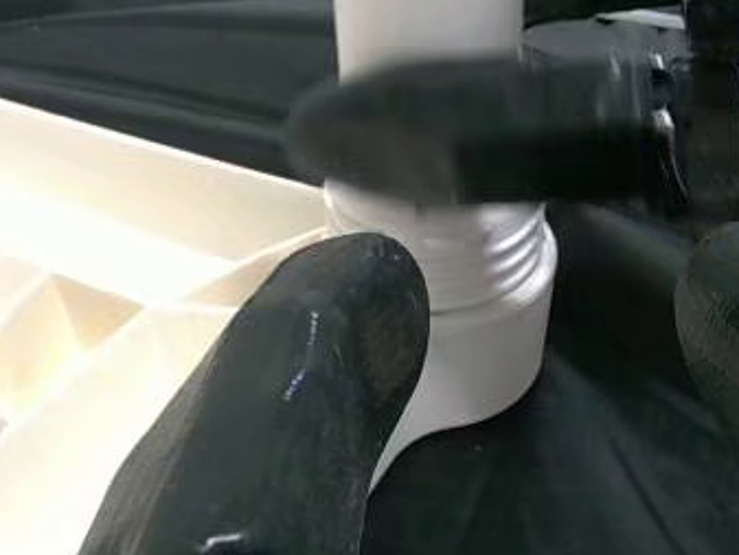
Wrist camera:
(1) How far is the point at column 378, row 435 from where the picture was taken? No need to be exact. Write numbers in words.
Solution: Nine centimetres.
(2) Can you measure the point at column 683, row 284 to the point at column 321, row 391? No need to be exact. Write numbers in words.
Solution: Five centimetres.
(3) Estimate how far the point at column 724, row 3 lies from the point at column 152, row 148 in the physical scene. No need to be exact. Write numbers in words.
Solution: Sixteen centimetres.
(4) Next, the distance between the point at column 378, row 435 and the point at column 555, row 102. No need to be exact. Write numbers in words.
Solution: Nine centimetres.
